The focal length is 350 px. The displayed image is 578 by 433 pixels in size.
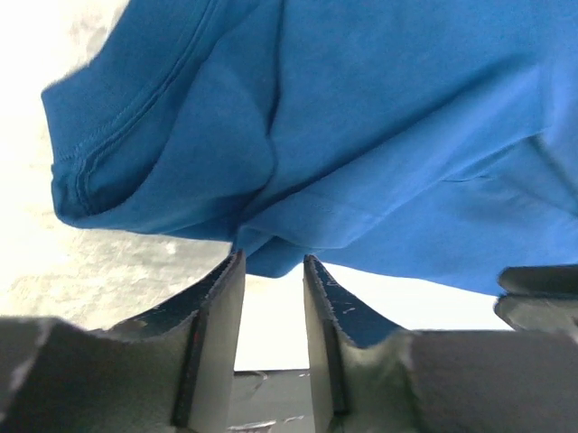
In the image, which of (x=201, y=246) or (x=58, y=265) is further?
(x=201, y=246)

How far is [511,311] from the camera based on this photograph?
18.7 cm

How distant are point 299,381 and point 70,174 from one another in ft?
0.886

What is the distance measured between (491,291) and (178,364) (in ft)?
1.288

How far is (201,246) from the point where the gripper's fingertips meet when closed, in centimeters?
6.3

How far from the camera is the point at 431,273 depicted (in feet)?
0.981

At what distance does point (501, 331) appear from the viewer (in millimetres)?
33

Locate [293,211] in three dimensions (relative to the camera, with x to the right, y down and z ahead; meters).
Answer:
(0.003, -0.003, 0.167)

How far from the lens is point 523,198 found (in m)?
0.298

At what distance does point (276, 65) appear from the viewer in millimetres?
151

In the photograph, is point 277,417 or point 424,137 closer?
point 424,137

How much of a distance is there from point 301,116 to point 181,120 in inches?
2.24

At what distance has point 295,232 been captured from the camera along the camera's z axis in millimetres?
168

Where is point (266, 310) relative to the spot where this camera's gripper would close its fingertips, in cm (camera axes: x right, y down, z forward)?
(-0.9, 4.7, 10.1)

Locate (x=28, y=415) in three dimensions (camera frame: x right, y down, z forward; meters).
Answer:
(-0.025, 0.019, 0.034)

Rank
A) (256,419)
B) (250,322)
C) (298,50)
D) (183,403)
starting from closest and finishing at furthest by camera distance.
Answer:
(183,403)
(298,50)
(250,322)
(256,419)

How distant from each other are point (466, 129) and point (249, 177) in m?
0.126

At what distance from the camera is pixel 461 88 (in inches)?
7.29

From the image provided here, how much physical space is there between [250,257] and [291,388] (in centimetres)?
20.3

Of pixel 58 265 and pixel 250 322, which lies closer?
pixel 58 265

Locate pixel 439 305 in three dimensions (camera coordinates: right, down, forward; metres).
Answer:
(0.156, 0.089, 0.361)

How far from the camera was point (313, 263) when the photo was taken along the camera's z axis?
130mm

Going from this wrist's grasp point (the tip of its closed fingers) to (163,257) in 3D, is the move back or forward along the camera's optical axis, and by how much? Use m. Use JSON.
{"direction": "forward", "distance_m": 0.040}

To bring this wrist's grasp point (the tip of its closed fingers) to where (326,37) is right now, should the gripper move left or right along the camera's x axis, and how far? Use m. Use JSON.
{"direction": "right", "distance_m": 0.023}

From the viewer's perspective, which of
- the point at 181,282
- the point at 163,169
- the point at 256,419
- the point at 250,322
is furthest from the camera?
the point at 256,419

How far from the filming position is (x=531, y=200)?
0.306 metres

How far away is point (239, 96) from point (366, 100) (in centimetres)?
6.7
